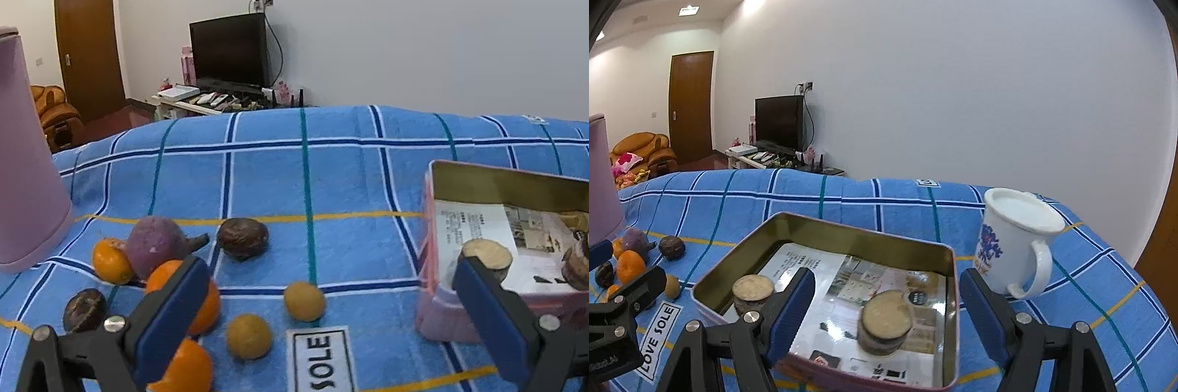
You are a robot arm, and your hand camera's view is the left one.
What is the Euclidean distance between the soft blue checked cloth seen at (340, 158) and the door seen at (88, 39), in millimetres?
Approximately 4443 mm.
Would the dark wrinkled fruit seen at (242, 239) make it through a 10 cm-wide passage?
Yep
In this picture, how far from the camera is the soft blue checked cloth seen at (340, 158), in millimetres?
297 mm from the camera.
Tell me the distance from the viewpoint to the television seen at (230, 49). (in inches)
Roughly 66.8 in.
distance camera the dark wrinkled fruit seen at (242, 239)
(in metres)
Looks like 0.208 m.
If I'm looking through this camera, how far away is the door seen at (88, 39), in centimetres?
Maybe 274.8 cm.
